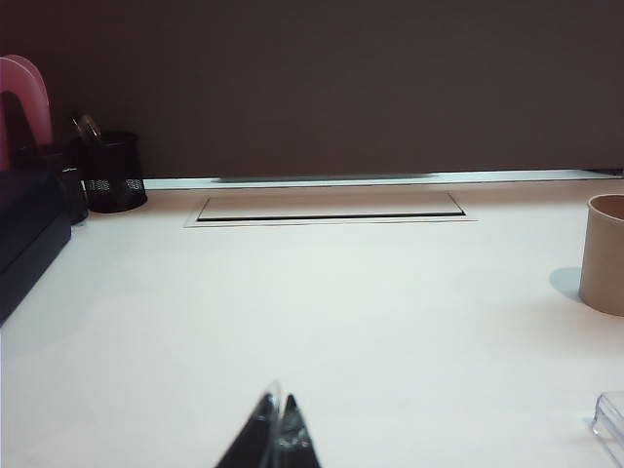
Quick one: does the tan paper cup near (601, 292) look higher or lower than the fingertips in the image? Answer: The tan paper cup near (601, 292) is higher in the image.
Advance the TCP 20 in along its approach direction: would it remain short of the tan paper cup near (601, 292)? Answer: No
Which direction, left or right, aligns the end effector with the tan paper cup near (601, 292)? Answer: Pretty sure it's right.
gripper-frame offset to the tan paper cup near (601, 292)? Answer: You'd move 10.1 in right, 6.2 in down and 10.2 in forward.
